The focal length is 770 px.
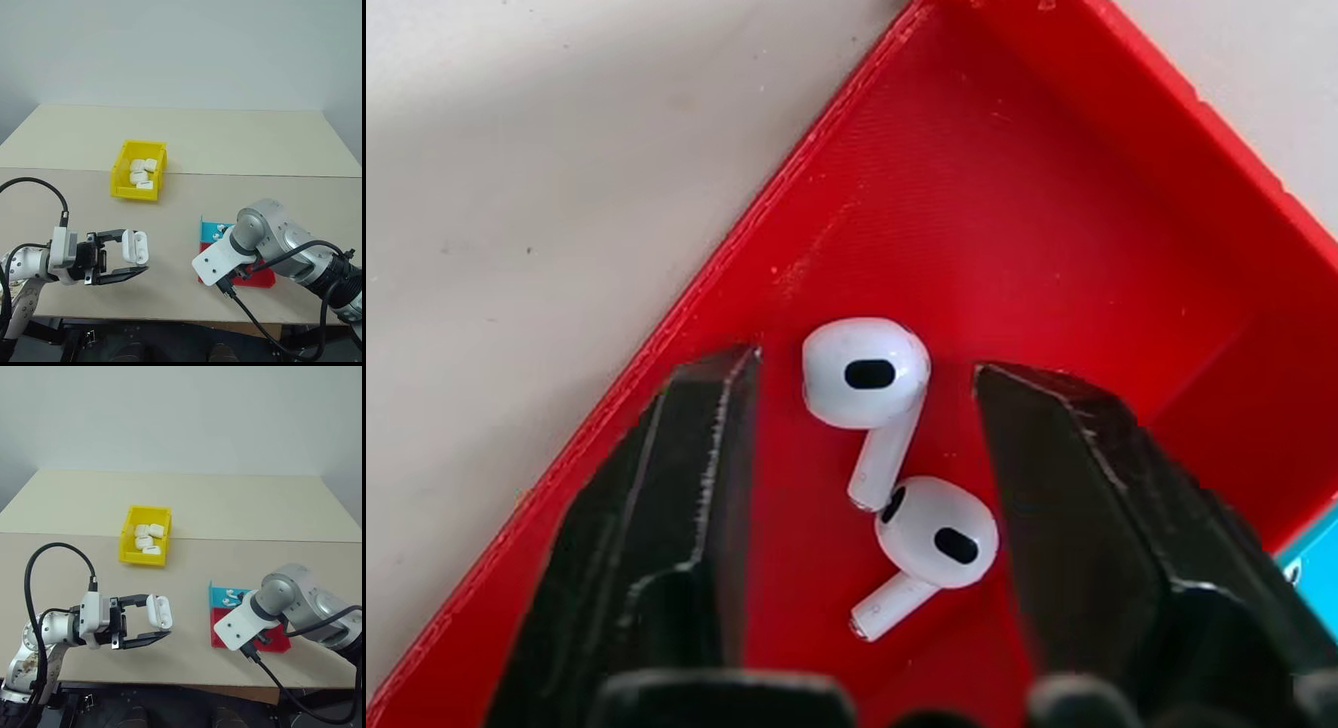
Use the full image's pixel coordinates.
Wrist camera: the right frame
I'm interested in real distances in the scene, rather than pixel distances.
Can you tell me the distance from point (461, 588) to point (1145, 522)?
4.03 inches

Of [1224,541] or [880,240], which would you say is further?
[880,240]

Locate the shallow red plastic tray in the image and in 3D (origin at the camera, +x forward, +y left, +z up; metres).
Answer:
(1058, 156), at (0.104, -0.028, 0.028)

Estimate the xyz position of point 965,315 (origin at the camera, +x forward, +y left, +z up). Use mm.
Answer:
(112, -16, 7)

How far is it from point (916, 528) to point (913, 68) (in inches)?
2.55

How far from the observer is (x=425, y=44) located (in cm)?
9.0

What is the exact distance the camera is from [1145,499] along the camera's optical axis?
7.3 centimetres

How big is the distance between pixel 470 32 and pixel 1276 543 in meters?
0.12

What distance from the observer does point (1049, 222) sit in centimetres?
10.8

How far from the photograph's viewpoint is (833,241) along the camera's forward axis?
0.345ft

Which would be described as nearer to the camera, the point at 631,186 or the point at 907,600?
the point at 631,186

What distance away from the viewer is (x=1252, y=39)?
4.16 inches

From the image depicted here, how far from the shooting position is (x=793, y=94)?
0.325 feet

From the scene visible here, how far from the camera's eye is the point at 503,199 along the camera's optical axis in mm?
99

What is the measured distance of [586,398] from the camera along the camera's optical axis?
0.11m

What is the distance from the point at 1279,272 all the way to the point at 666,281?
8.2cm

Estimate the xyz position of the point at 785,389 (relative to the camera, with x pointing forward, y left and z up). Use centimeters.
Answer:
(11.3, 1.0, -0.4)

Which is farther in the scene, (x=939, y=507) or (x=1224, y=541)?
(x=939, y=507)
